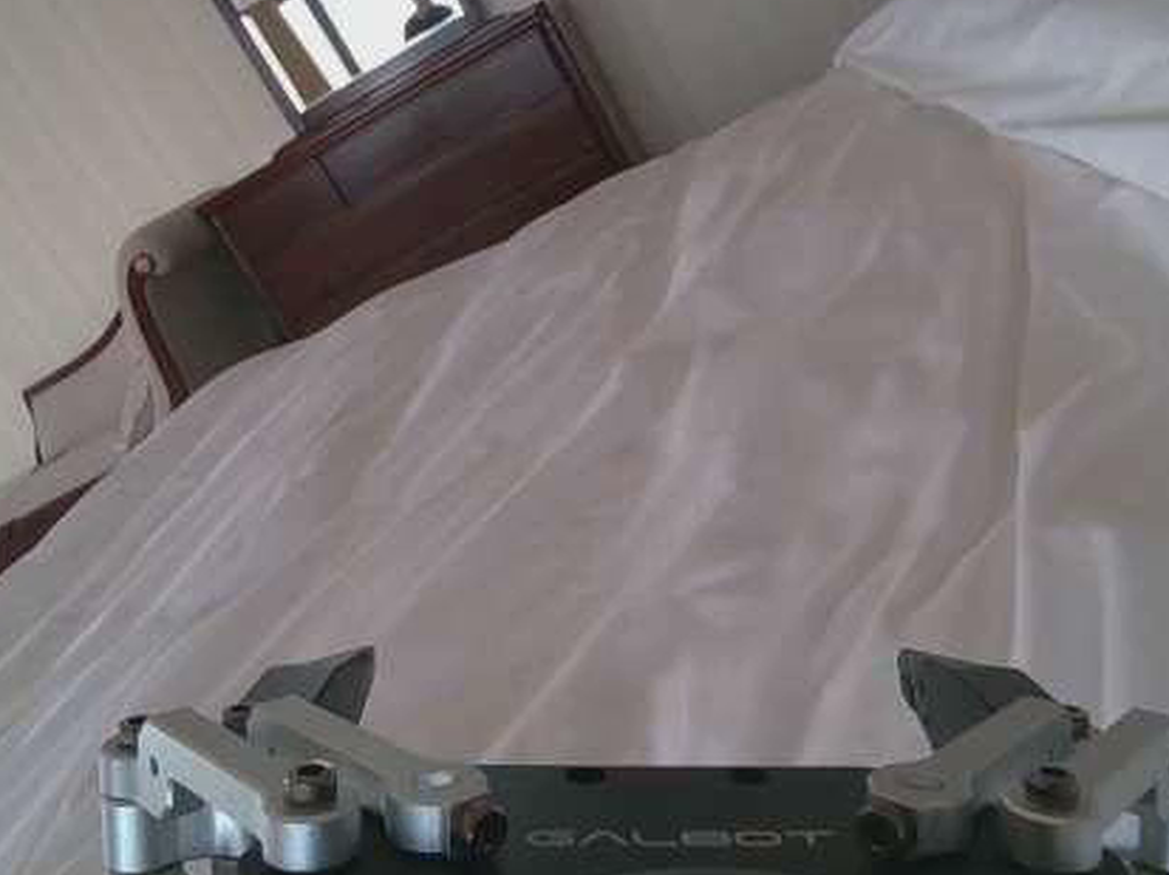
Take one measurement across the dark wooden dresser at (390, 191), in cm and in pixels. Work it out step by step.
Real size: about 114.0 cm
Opposite edges: (248, 276), (589, 74)
Size in pixels = sqrt((589 - 248)^2 + (276 - 74)^2) = 396 px
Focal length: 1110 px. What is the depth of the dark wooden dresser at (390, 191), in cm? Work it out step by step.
Distance from the camera = focal length * real size / size in pixels = 1110 * 114.0 / 396 = 319.5 cm
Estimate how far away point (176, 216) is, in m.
3.112
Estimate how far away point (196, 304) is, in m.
3.184
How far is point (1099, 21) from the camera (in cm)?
73.0
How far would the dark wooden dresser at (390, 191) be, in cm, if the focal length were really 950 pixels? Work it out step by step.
Distance from the camera = focal length * real size / size in pixels = 950 * 114.0 / 396 = 273.5 cm
